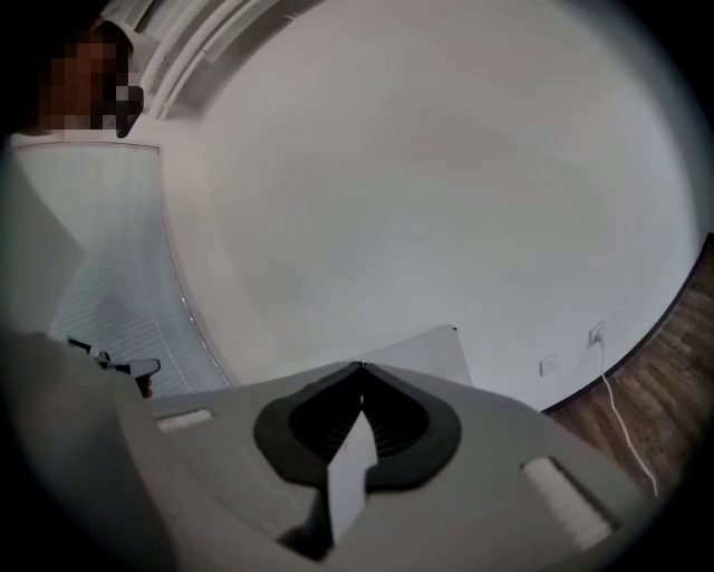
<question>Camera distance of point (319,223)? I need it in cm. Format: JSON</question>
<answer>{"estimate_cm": 50.6}</answer>
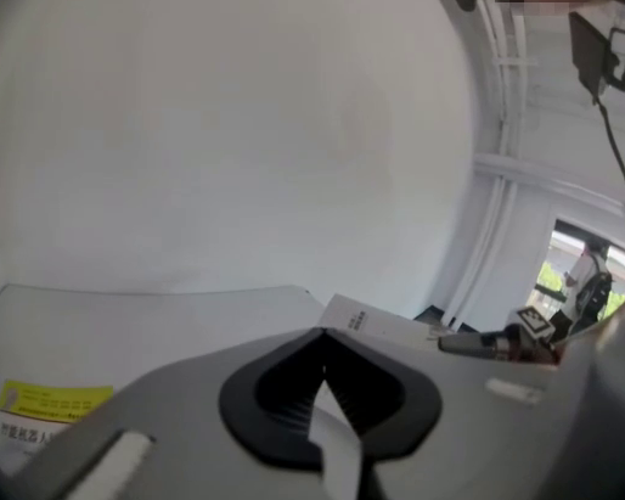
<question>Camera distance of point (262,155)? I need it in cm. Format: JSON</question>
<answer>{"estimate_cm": 34.0}</answer>
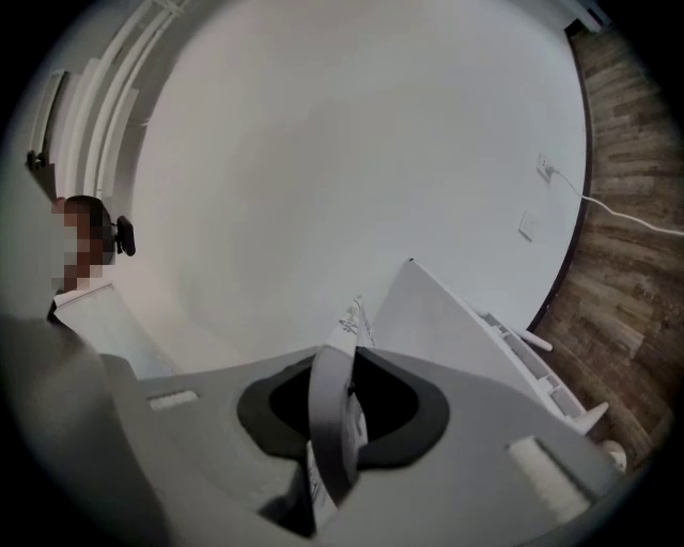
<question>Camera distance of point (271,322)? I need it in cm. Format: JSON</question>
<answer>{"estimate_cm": 58.3}</answer>
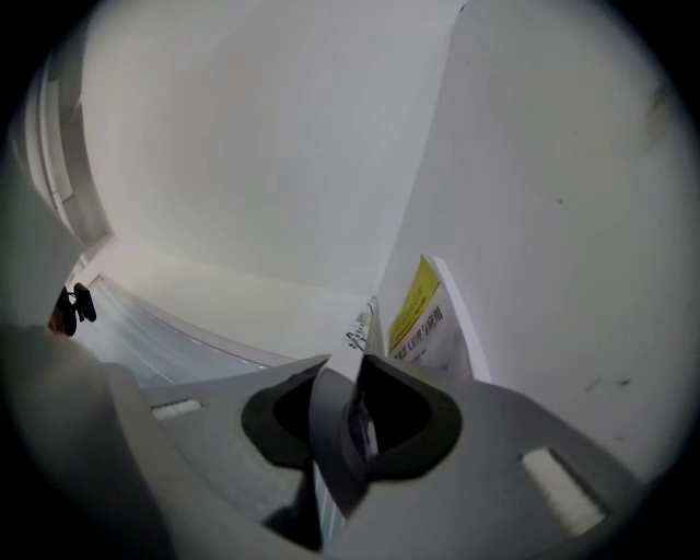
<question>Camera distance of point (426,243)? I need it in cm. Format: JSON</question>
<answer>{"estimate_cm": 26.3}</answer>
